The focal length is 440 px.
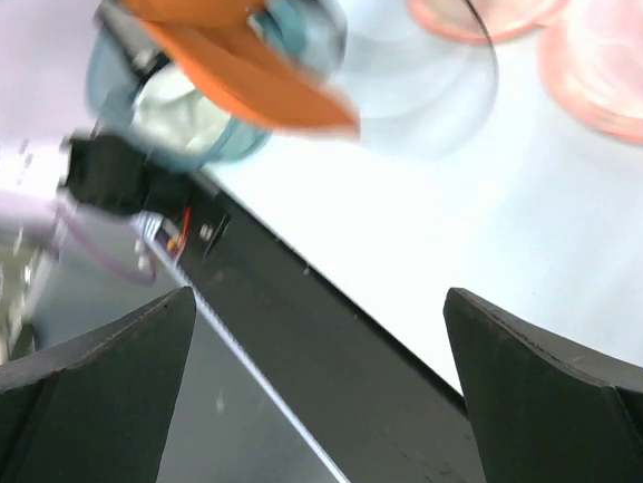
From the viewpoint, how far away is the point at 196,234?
549mm

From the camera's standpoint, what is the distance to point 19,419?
0.210 ft

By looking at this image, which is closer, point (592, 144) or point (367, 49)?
point (592, 144)

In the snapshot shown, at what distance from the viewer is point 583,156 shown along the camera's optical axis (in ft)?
1.02

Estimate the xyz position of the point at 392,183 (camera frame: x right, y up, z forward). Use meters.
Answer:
(0.065, 0.054, 0.399)

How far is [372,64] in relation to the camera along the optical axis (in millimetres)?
429

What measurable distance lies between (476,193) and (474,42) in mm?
128

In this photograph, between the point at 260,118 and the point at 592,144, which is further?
the point at 592,144

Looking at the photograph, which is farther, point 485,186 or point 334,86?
point 334,86

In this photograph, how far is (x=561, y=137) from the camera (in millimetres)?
319

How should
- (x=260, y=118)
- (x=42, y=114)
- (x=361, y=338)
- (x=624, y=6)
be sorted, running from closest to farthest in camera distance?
(x=260, y=118) < (x=624, y=6) < (x=361, y=338) < (x=42, y=114)

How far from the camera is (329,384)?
407 millimetres

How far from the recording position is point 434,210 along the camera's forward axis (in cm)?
37.2

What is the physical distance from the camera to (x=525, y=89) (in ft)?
1.11

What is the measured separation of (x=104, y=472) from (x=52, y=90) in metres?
0.77

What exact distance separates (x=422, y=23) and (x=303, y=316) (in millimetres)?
299

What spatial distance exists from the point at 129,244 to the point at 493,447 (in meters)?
0.63

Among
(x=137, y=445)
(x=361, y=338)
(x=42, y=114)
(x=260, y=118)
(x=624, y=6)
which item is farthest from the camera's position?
(x=42, y=114)

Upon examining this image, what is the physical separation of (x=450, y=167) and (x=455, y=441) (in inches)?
8.70

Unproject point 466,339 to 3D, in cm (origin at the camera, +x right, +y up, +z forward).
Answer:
(4.3, -2.9, 12.9)

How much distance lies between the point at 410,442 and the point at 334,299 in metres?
0.14

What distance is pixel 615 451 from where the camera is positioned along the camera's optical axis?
0.06 meters

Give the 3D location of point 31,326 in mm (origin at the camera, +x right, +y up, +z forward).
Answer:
(-549, -160, 805)
